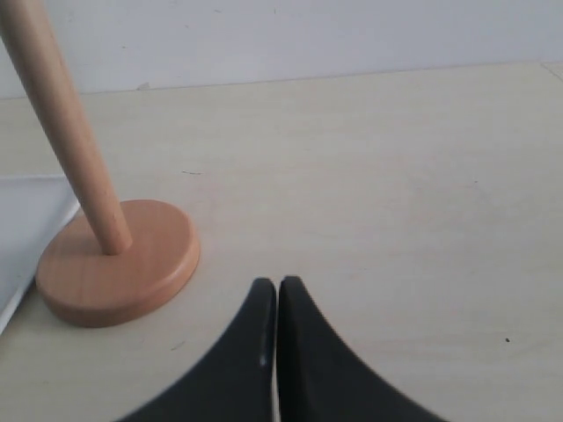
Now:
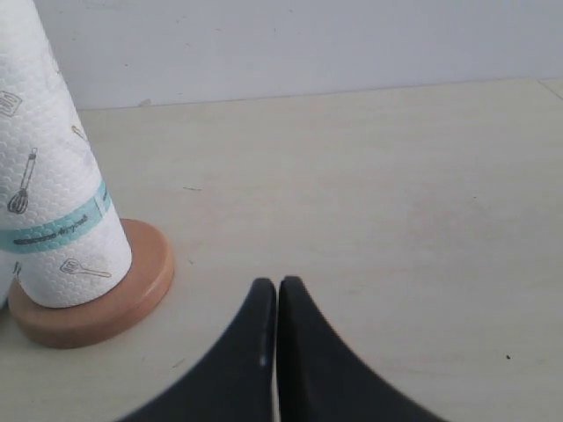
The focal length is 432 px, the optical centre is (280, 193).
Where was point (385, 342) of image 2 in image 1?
[387, 325]
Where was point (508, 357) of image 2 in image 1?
[507, 340]
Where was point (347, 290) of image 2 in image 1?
[349, 274]
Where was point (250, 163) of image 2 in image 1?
[252, 148]
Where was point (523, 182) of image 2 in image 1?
[525, 168]
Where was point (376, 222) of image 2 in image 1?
[377, 208]
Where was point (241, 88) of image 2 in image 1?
[242, 72]
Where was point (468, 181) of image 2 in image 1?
[470, 167]
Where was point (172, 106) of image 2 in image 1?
[173, 90]
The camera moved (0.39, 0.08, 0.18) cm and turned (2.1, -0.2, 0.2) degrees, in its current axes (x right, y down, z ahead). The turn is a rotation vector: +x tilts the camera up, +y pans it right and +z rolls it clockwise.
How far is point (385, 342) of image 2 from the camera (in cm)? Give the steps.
Same point in image 1: (387, 325)
Lens distortion: small
Corrected for the turn = (387, 325) rotated by (-2.1, 0.2, -0.2) degrees = (390, 342)
Disparity in x = 390 - 385 = 5 px, too small to triangulate
Depth ~ 30.0 cm
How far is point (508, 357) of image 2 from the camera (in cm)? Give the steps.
Same point in image 1: (507, 340)
Lens distortion: small
Corrected for the turn = (507, 340) rotated by (-2.1, 0.2, -0.2) degrees = (513, 357)
Disparity in x = 513 - 508 = 5 px, too small to triangulate
Depth ~ 28.3 cm
